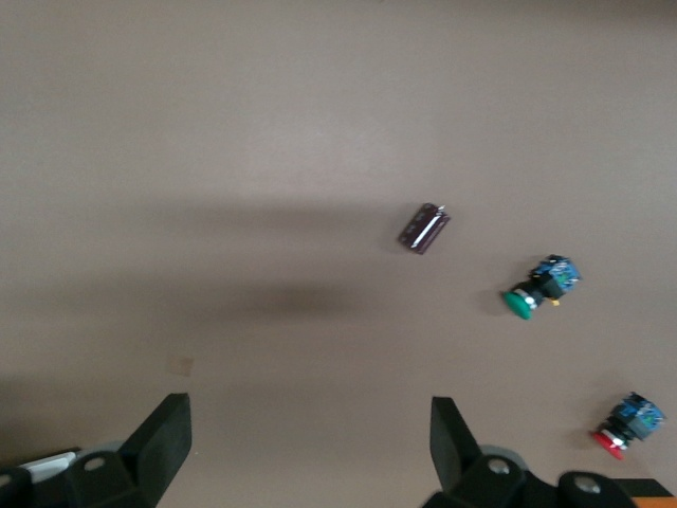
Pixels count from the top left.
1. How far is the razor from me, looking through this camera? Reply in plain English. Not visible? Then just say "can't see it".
can't see it
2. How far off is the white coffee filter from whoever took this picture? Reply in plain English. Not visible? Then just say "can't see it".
can't see it
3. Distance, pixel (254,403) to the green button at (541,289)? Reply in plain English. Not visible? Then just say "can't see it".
The distance from pixel (254,403) to the green button at (541,289) is 0.355 metres.
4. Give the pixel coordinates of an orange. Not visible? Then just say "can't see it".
can't see it
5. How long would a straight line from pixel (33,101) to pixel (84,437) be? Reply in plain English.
The estimated distance from pixel (84,437) to pixel (33,101) is 0.377 metres.
